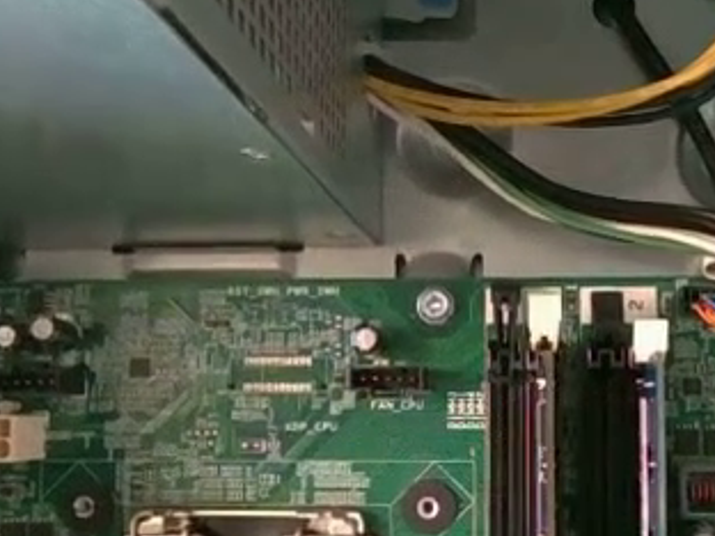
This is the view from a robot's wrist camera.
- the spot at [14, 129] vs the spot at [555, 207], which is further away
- The spot at [555, 207]
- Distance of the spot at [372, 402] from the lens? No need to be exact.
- 20cm
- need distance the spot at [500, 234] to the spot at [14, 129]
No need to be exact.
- 11cm
